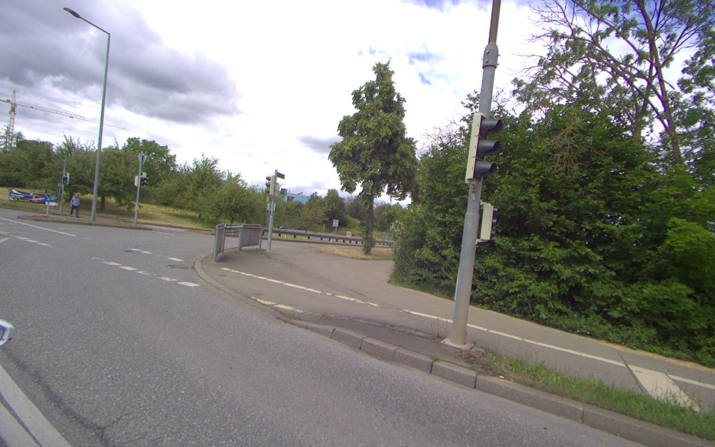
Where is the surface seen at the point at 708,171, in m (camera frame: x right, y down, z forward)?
(9.76, -1.67, 10.25)

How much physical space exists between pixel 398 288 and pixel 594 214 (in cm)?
538

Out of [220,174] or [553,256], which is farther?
[220,174]

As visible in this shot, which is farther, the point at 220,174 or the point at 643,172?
the point at 220,174

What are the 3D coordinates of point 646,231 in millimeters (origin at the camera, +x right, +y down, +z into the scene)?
(6318, -37, 8081)

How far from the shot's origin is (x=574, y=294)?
28.7 ft

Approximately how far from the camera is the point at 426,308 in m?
8.38

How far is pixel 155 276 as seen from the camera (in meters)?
8.19

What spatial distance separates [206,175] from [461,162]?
4285 cm

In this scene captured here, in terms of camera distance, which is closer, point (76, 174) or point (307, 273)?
point (307, 273)

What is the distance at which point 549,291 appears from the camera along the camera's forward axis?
8.46 meters

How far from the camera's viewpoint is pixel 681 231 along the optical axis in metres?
7.58

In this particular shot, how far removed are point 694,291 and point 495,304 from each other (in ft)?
12.8

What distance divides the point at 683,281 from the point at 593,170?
9.64ft

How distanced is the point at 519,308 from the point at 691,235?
360 cm

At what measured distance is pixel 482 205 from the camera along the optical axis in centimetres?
503

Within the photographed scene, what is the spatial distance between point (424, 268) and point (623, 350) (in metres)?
5.60

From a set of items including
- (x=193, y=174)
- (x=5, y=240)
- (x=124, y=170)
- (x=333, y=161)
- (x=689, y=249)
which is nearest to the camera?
(x=689, y=249)

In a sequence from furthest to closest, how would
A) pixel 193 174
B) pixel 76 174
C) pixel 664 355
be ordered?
pixel 193 174 > pixel 76 174 > pixel 664 355

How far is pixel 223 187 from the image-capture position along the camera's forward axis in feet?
135

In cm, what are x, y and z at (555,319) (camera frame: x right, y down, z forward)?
(451, 190, 844)

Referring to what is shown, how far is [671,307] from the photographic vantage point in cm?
768

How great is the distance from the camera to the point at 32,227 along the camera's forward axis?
1556 cm
